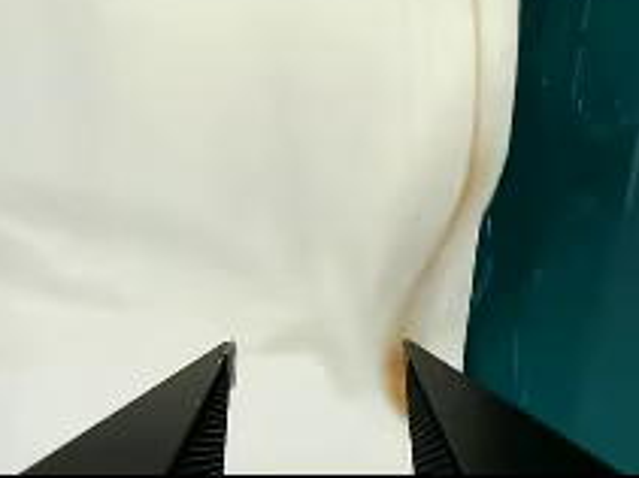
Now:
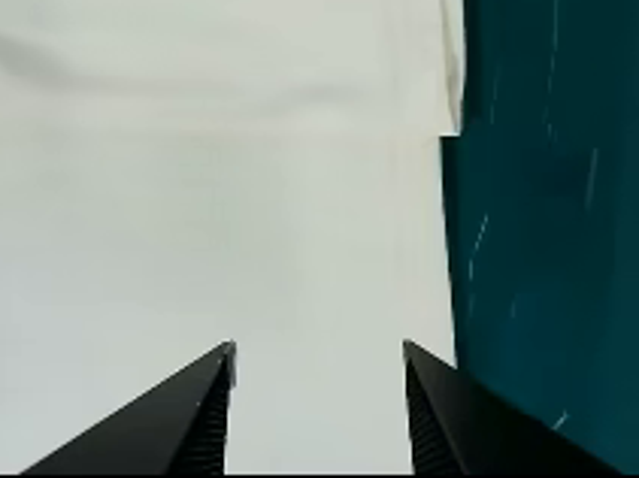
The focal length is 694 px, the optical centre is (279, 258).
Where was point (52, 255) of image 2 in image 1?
[44, 415]
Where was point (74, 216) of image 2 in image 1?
[68, 384]
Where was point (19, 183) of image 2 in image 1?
[10, 346]
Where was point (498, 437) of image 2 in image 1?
on the gripper
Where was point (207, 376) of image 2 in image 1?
on the gripper
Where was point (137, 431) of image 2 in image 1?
on the gripper
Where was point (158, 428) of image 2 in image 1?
on the gripper
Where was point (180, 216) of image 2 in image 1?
hidden
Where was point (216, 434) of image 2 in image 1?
on the gripper
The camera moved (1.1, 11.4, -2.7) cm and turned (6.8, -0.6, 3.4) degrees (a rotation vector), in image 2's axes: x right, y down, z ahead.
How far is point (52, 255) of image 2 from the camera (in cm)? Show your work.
Same point in image 1: (44, 415)
Lens distortion: small
Without the rotation = (44, 415) rotated by (-6.8, 0.6, -3.4) degrees = (56, 518)
Parallax in y = 518 - 255 = 263 px
Pixels from centre = 518 - 258 = 260 px
Depth = (focal length * move down - pixels from centre * move ahead) / parallax = (694 * 11.4 - 260 * (-2.7)) / 263 = (7911.6 - (-702)) / 263 = 8613.6 / 263 = 32.8 cm
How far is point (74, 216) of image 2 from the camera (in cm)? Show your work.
Same point in image 1: (68, 384)
Lens distortion: small
Without the rotation = (68, 384) rotated by (-6.8, 0.6, -3.4) degrees = (80, 483)
Parallax in y = 483 - 216 = 267 px
Pixels from centre = 483 - 258 = 225 px
Depth = (focal length * move down - pixels from centre * move ahead) / parallax = (694 * 11.4 - 225 * (-2.7)) / 267 = (7911.6 - (-607.5)) / 267 = 8519.1 / 267 = 31.9 cm
